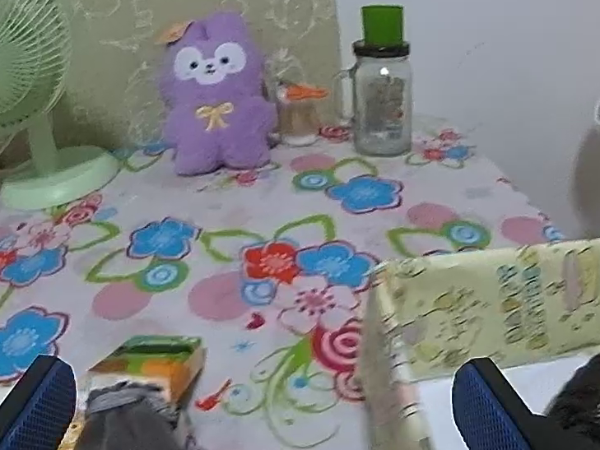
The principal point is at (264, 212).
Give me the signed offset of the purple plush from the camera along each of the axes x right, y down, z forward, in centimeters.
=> (-5.4, -12.4, 60.7)
